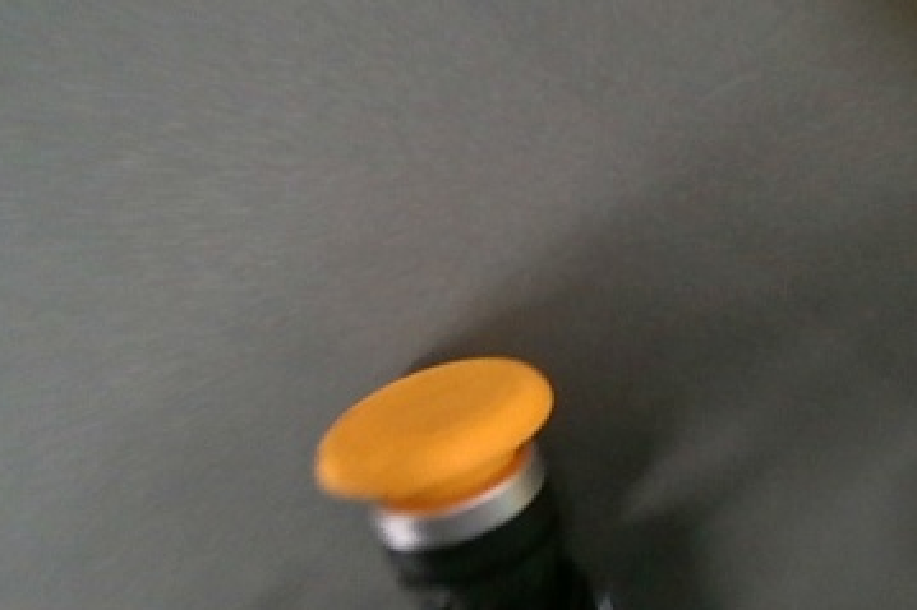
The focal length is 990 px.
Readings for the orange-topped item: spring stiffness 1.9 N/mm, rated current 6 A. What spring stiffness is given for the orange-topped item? 1.9 N/mm
I'd like to know the width of the yellow button near (438, 430). Answer in a sentence. Edge to edge, the yellow button near (438, 430) spans 3.9 centimeters.
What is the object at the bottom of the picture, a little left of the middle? It looks like an orange mushroom-shaped push button with a silver collar and a black body below it.
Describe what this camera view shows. A rounded orange cap sits on a silver ring above a dark base, near the bottom of the view. Behind it is a plain grey surface with darker shadows spreading to the right. Most of the rest of the view is empty.
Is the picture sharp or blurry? Rather blurry and grainy
